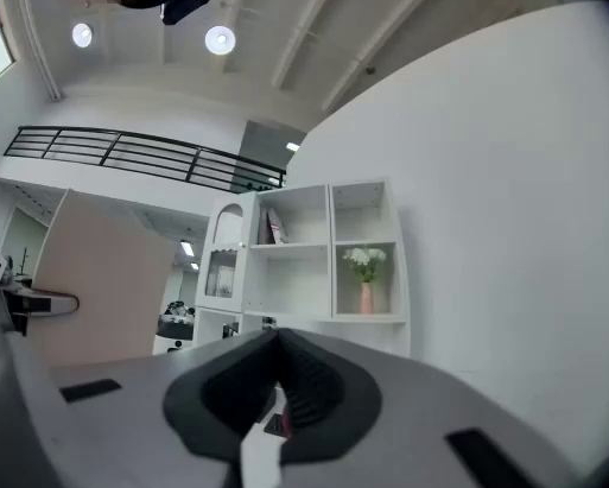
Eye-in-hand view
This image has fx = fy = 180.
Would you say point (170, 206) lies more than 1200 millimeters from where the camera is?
Yes.

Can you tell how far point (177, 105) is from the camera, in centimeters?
Maybe 249.3 centimeters.

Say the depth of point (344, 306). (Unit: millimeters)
Somewhere near 907 millimeters.

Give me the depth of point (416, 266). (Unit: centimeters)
The camera is 83.2 centimeters from point (416, 266).

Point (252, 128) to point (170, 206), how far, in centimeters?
It's about 270.8 centimeters.

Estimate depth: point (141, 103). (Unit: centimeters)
Roughly 210.2 centimeters.

